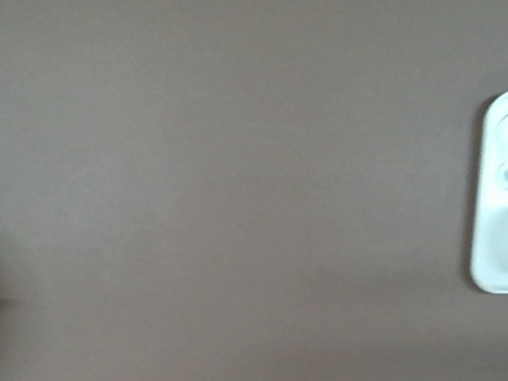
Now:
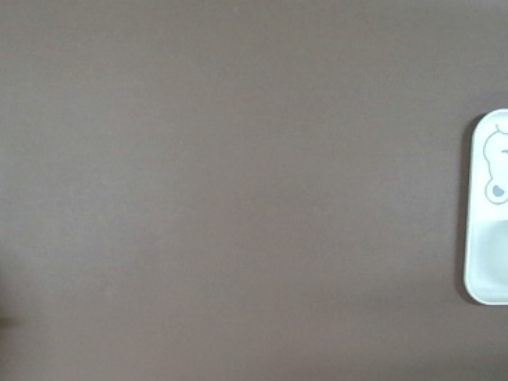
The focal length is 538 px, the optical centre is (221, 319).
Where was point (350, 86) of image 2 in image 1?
[359, 63]
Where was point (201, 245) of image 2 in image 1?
[202, 228]
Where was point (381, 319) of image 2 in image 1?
[385, 306]
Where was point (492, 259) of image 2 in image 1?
[500, 246]
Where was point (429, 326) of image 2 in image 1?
[435, 314]
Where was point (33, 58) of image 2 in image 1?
[29, 28]
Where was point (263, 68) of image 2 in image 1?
[269, 43]
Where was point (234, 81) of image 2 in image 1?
[239, 55]
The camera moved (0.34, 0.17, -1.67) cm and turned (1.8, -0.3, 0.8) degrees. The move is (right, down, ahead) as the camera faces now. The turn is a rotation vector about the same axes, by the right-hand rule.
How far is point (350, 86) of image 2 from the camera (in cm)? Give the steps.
In image 1: (359, 63)
Lens distortion: small
Without the rotation = (359, 63) rotated by (-1.8, 0.3, -0.8) degrees = (357, 81)
Shift in x = 357 − 350 = 7 px, too small to triangulate
Depth by eye ≈ 60.0 cm
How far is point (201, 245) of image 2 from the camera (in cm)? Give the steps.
In image 1: (202, 228)
Lens distortion: small
Without the rotation = (202, 228) rotated by (-1.8, 0.3, -0.8) degrees = (204, 246)
Shift in x = 204 − 201 = 3 px, too small to triangulate
Depth by eye ≈ 61.8 cm
